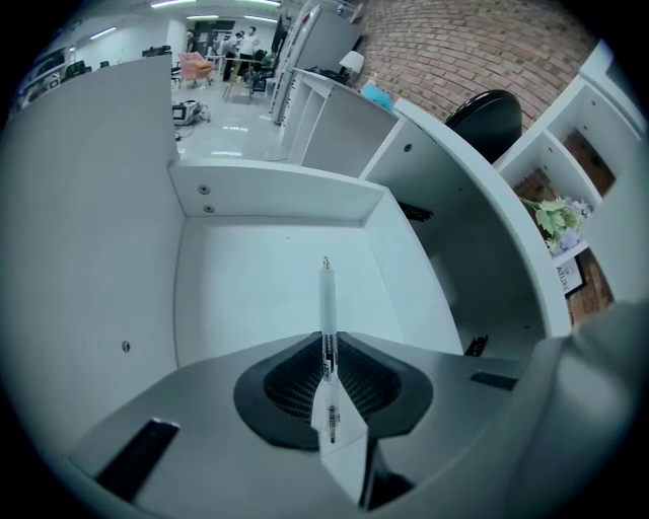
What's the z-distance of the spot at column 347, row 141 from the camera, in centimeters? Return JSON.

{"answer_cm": 71.0}

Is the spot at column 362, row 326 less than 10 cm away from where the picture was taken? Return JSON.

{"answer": false}

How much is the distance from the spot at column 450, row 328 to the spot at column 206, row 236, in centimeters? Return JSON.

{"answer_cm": 32.9}

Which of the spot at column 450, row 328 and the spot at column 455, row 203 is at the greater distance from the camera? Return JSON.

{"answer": "spot at column 455, row 203"}

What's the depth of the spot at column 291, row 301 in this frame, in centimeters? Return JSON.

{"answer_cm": 17.8}

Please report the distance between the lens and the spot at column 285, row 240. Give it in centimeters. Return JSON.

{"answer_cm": 21.1}

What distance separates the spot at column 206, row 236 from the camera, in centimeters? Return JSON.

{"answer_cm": 16.7}

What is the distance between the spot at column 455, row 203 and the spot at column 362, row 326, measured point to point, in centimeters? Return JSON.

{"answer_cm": 42.6}

